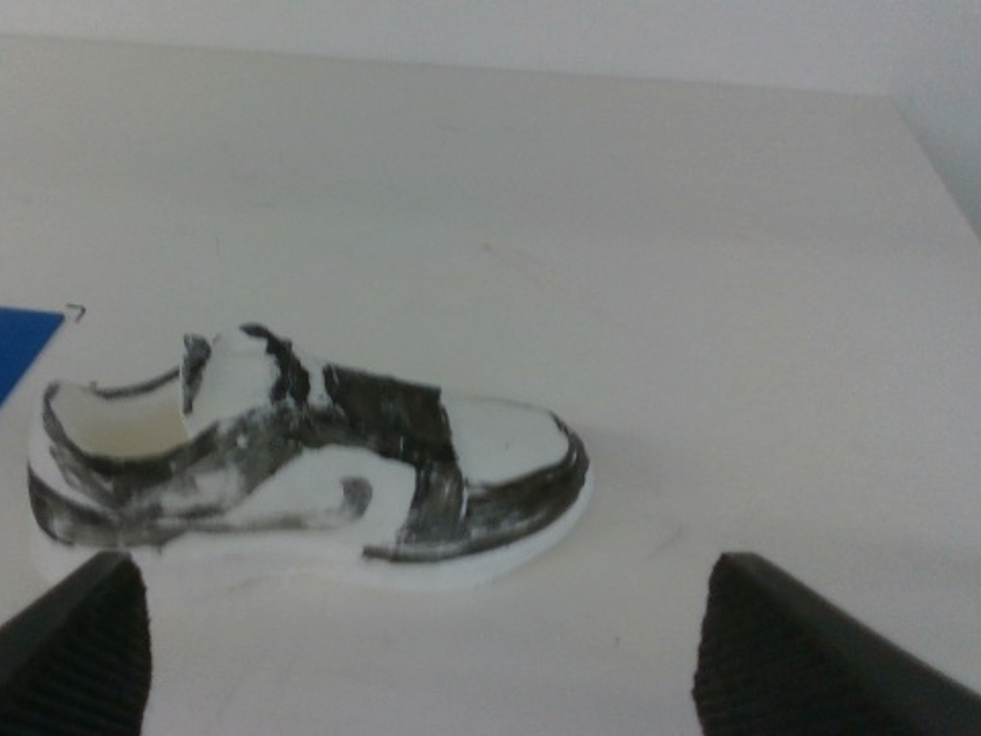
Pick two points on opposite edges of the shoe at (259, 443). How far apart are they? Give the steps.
Real size ≈ 16.5 cm
Endpoints: (38, 424), (586, 471)
Size in pixels = √((586 - 38)² + (471 - 424)²) = 550 px
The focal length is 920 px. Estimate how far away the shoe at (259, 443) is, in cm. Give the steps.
Distance = focal length · real size / size in pixels = 920 · 16.5 / 550 = 27.6 cm
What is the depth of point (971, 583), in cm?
27.8
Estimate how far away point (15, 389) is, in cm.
34.6
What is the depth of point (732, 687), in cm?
10.9
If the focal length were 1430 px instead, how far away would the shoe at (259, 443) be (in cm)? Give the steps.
Distance = focal length · real size / size in pixels = 1430 · 16.5 / 550 = 42.9 cm
